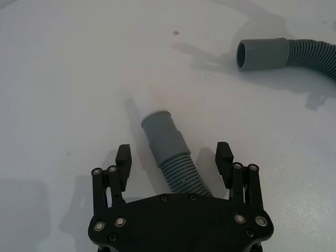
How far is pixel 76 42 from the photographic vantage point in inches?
8.40

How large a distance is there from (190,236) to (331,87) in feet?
0.753

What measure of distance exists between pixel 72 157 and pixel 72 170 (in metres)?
0.011

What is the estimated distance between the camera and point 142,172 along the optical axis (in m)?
0.167

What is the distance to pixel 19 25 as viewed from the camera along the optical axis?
8.56 inches

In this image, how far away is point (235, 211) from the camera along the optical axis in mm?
108

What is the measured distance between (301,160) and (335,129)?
0.057m

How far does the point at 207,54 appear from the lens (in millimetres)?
216

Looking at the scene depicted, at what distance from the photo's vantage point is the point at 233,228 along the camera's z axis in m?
0.101

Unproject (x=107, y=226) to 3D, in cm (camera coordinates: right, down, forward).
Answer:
(-3.0, 5.0, 10.3)

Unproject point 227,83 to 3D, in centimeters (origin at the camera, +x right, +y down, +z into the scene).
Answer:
(5.9, -4.3, 20.4)

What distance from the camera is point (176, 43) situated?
0.717 feet

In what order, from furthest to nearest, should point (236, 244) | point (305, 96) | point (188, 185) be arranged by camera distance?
1. point (305, 96)
2. point (188, 185)
3. point (236, 244)

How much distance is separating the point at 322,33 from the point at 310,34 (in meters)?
0.018

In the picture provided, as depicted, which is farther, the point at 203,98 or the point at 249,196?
the point at 203,98

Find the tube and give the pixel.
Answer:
(167, 149)

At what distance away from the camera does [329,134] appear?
196mm

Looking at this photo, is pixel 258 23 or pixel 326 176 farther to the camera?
pixel 258 23
